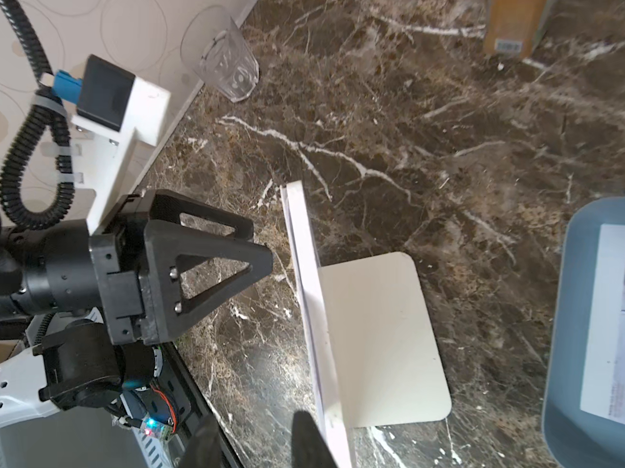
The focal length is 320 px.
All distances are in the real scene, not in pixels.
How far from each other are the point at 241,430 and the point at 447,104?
0.413 m

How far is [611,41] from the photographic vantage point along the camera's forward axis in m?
0.337

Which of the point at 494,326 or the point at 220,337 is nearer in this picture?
the point at 494,326

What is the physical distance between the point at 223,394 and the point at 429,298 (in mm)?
265

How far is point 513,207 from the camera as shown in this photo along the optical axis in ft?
1.091

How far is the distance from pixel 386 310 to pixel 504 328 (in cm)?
9.6

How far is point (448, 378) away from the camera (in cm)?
31.7

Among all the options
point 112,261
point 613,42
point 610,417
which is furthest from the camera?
point 613,42

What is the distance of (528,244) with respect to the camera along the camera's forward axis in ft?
1.057

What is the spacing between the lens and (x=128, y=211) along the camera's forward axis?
0.187 metres

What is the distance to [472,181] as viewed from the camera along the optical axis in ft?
1.144

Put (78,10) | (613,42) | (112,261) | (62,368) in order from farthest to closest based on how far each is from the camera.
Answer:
(78,10) > (613,42) > (62,368) > (112,261)

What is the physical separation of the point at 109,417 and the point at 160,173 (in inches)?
14.72

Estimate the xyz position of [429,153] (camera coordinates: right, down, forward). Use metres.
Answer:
(0.117, -0.078, 0.368)

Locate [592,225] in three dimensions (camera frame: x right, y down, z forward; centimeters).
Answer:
(21.6, -0.6, 30.0)

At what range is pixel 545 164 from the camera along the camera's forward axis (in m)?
0.332

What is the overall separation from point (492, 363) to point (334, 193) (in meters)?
0.217

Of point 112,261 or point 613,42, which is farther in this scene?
point 613,42

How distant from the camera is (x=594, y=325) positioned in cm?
29.4

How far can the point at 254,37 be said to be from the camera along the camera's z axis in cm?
49.8

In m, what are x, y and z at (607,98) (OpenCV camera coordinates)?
(0.244, -0.106, 0.329)

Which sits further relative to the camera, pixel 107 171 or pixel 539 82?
pixel 539 82

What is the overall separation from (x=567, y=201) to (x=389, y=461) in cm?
26.8
